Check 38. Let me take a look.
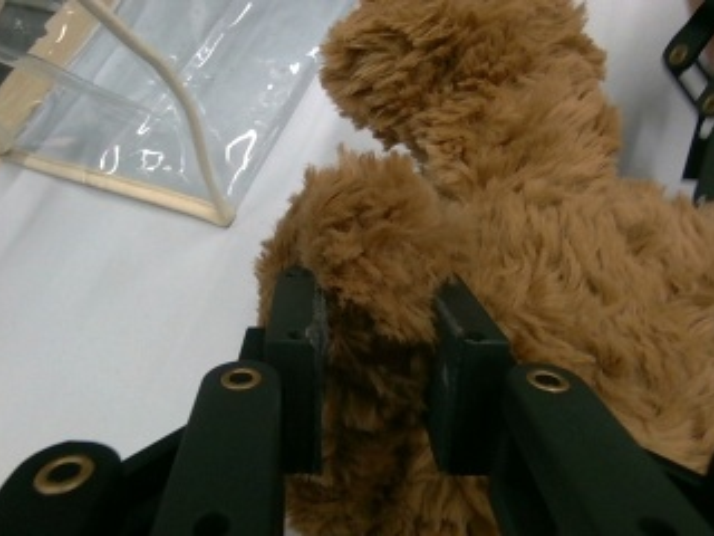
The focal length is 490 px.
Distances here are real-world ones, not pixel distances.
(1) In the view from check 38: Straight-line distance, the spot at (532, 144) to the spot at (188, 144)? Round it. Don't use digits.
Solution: nine inches
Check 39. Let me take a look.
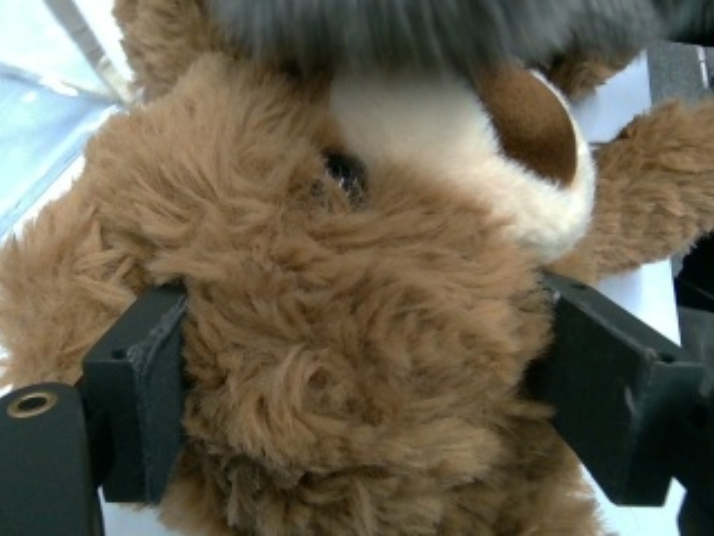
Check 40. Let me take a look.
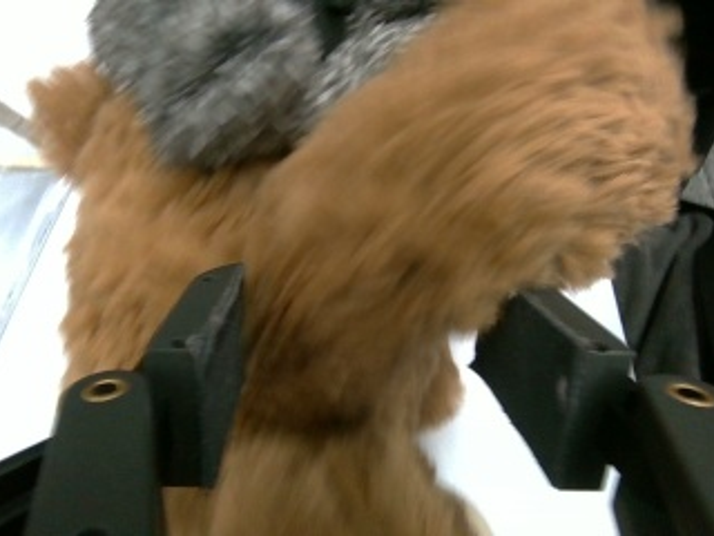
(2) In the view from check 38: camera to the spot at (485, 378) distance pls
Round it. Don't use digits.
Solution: three inches
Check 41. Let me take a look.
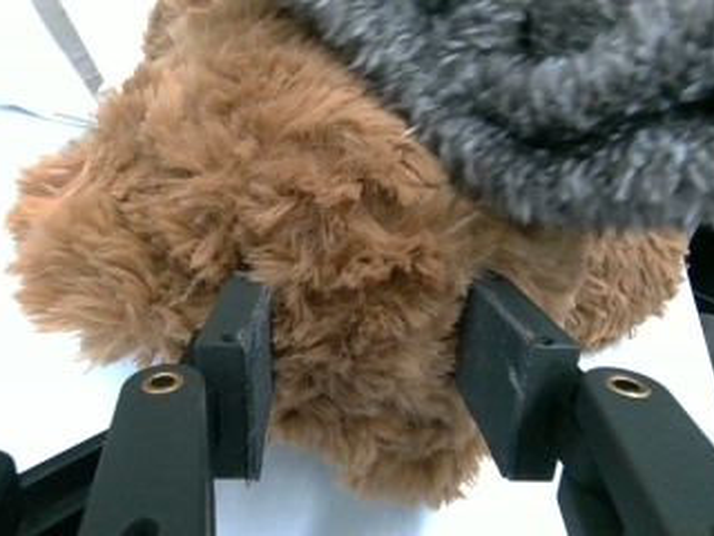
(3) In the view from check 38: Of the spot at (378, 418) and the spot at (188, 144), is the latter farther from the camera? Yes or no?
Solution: yes
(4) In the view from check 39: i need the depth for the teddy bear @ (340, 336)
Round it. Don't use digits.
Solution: three inches
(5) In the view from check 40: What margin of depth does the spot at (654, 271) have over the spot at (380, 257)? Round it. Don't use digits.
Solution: ten inches
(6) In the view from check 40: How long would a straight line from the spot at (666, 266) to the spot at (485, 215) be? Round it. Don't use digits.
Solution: twelve inches
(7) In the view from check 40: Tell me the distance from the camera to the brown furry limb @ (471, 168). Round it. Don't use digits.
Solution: four inches
